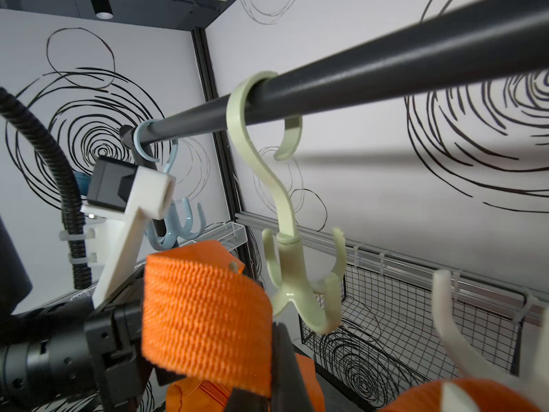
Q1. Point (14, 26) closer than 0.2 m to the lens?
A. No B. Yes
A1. A.

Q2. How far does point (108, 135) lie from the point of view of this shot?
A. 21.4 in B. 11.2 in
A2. A.

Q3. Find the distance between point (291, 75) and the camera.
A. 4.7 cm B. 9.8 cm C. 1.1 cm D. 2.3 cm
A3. B.

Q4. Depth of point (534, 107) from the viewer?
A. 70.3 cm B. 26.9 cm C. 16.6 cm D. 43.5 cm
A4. B.

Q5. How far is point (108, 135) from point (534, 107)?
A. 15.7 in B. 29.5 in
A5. B.

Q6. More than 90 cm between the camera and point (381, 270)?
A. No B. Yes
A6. A.

